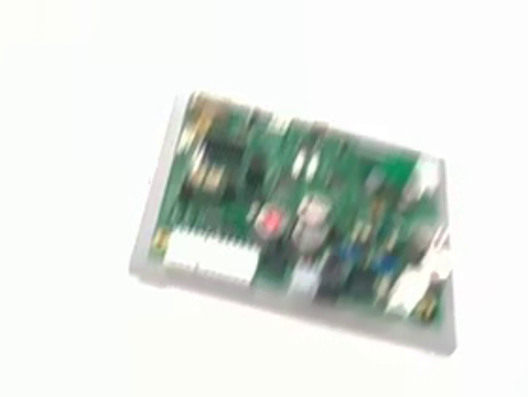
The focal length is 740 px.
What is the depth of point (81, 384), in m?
0.527
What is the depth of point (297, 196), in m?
0.467
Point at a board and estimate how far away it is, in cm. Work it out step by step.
Position in the image: (326, 222)
Endpoints: (157, 177), (450, 256)
Size in the image = sqrt((450 - 157)^2 + (256 - 177)^2) = 303 px
Actual size ≈ 18.7 cm
Distance from the camera = focal length * actual size / size in the image = 740 * 18.7 / 303 = 45.7 cm
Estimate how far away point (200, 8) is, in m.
0.797
